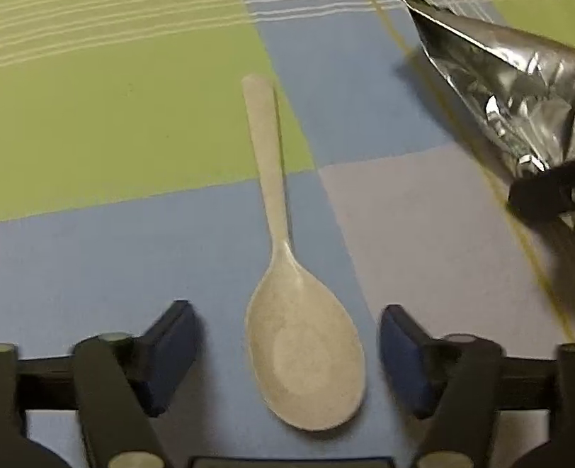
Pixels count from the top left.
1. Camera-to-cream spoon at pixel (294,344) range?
15.8 centimeters
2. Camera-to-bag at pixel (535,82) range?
18.5 centimeters
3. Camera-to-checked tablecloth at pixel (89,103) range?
21.7 centimeters
